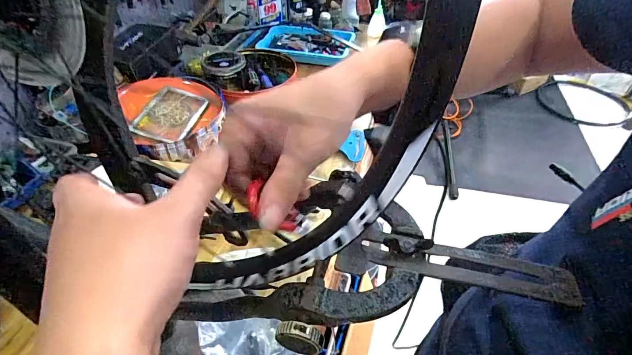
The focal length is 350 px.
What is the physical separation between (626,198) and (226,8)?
1.427 m

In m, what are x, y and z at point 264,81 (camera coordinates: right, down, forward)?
(-0.161, -0.300, 1.101)

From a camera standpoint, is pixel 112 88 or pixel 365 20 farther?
pixel 365 20

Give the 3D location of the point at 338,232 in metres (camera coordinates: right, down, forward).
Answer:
(0.015, 0.036, 0.227)

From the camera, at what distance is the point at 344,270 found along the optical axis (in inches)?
9.33

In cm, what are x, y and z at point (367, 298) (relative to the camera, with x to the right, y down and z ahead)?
(3.2, 7.7, 22.3)

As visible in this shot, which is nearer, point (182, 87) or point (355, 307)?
point (355, 307)

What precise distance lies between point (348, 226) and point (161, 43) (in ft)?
3.540

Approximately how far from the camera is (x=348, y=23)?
4.895 feet

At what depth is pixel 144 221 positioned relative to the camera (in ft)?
0.538

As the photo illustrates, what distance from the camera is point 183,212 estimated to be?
17.7 centimetres

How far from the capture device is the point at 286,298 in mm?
225

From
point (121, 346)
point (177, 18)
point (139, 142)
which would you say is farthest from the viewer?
point (177, 18)

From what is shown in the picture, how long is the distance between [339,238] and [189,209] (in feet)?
0.314

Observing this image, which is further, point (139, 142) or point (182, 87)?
point (182, 87)

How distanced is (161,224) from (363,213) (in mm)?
109

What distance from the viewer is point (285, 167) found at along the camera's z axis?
228 millimetres

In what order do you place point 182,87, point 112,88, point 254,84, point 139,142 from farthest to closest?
point 254,84 → point 182,87 → point 139,142 → point 112,88

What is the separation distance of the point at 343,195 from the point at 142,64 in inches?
40.05

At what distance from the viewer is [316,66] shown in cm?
123.3

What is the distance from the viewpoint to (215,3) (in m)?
1.336

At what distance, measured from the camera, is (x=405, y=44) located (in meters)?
0.274

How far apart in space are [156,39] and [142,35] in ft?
0.136
